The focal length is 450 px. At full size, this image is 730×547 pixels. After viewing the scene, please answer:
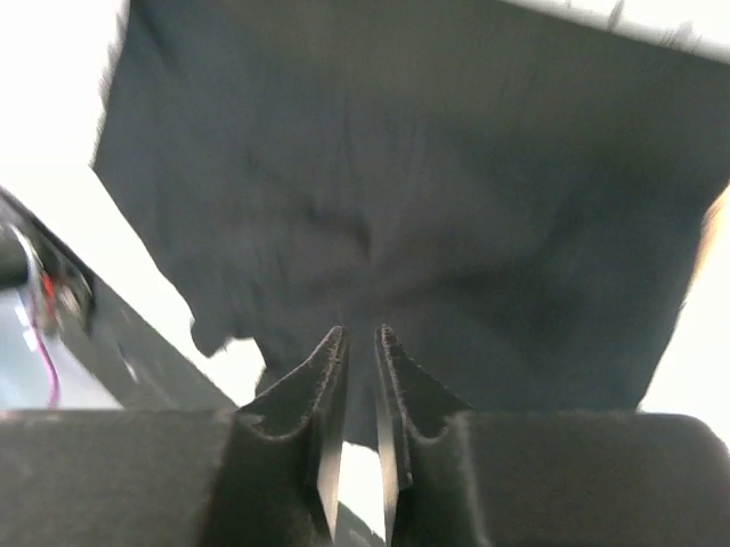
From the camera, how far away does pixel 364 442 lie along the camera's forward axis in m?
0.25

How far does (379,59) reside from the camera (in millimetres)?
194

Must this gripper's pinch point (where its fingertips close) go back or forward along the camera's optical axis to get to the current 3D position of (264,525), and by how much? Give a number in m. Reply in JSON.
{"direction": "back", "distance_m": 0.090}

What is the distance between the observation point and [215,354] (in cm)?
31.3

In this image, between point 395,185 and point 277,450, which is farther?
point 395,185

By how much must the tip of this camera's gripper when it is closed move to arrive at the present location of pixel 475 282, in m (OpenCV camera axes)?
(0.048, -0.018, 0.043)

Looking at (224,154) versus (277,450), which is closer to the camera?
(277,450)

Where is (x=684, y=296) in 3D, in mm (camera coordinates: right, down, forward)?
(110, 6, 152)

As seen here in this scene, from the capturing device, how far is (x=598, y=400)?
177mm

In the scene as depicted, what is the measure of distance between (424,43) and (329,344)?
13.2 cm

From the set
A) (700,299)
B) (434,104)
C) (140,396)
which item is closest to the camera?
(700,299)

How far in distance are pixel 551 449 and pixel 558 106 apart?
15.8 cm

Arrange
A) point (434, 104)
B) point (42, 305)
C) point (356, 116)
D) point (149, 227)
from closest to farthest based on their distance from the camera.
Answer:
point (434, 104)
point (356, 116)
point (149, 227)
point (42, 305)

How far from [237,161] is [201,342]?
136 millimetres

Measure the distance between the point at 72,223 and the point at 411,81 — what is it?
340 mm

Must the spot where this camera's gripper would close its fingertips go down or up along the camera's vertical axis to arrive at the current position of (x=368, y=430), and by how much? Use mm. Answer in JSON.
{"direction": "down", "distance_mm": 65}

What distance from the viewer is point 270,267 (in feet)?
0.86

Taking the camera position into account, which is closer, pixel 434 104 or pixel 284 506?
pixel 284 506

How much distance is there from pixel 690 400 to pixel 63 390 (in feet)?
1.85

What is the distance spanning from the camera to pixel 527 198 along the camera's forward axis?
17.3 centimetres

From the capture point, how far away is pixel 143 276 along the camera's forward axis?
1.120 ft

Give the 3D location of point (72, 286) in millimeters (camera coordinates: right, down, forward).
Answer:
(-269, 7, 407)

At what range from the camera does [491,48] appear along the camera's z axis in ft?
0.55

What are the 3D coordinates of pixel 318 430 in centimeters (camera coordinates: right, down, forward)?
(-1.0, 3.2, 9.4)

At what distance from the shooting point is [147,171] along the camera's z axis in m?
0.31

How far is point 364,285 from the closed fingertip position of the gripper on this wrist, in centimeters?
7.9

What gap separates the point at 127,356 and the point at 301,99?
0.943 ft
